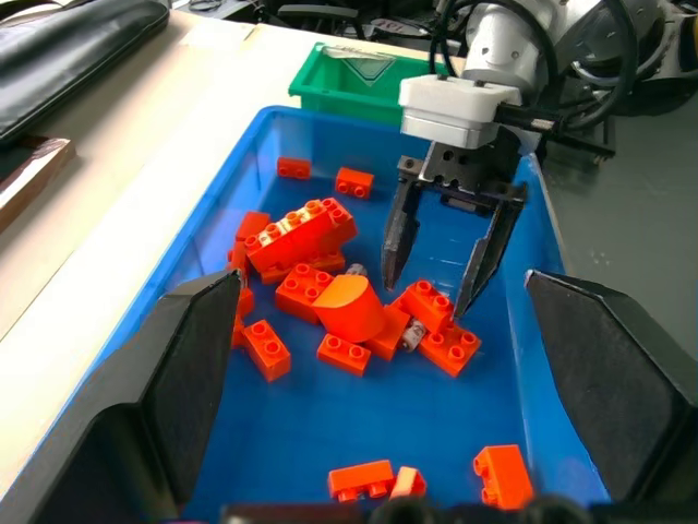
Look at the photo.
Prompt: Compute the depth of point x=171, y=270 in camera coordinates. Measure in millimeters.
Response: About 220 millimeters.

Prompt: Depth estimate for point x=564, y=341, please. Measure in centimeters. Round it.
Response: About 9 centimeters.

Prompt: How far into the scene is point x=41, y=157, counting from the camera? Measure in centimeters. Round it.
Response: About 34 centimeters.

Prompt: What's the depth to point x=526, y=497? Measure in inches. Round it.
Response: About 8 inches.

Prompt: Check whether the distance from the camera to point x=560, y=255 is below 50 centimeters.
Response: Yep.

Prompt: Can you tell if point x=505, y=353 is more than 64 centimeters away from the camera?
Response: Nope.

